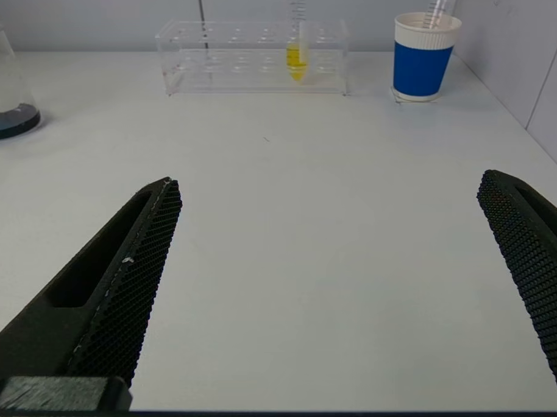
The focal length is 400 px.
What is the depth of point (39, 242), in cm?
30.5
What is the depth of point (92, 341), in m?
0.072
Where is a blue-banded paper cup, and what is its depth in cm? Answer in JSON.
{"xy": [425, 44], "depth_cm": 45.0}
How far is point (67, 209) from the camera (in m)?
0.337
